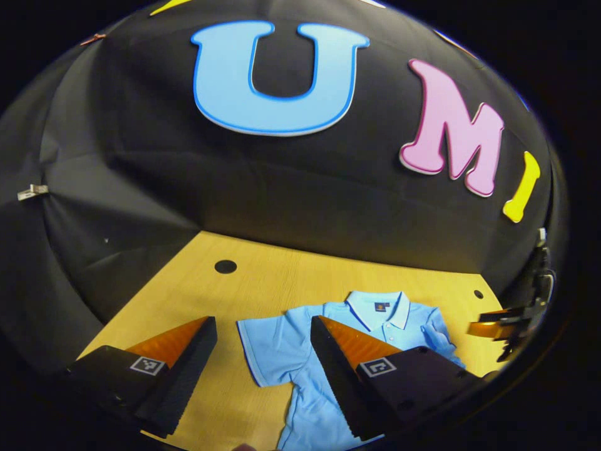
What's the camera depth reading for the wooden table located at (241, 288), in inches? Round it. Approximately 16 inches.
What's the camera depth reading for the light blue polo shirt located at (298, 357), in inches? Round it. Approximately 10 inches.
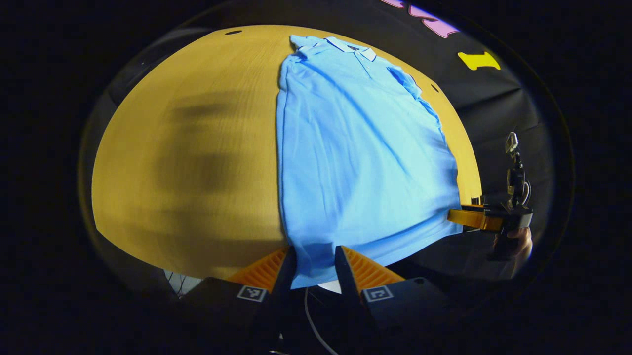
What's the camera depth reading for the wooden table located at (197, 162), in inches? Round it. Approximately 5 inches.
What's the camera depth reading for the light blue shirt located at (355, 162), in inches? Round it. Approximately 7 inches.
